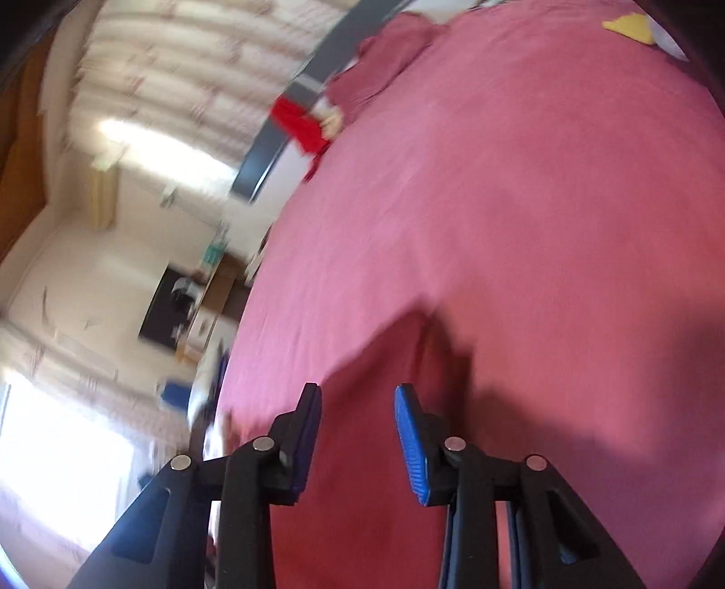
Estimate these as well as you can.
Depth comparison between the spot at pixel <258, 230> and the spot at pixel <172, 417>: which is farther? spot at pixel <258, 230>
How much farther away does the spot at pixel <163, 213> sit than the spot at pixel <575, 417> (m)? 1.87
Pick the farther one: the spot at pixel <116, 302> or the spot at pixel <147, 148>. spot at pixel <116, 302>
Based on this photo, what's the distance between the spot at pixel <196, 289> and the spot at pixel <147, 148> (m)? 1.23
Please report the distance between the lens and the spot at pixel <196, 289>. In m, please. 2.01
In the actual world, the spot at pixel <575, 417> is how far from the spot at pixel <116, 302> (m)? 2.85
Find the real distance, not the image one, between the spot at pixel <163, 213> and the spot at pixel <172, 417>. In m, please. 1.73
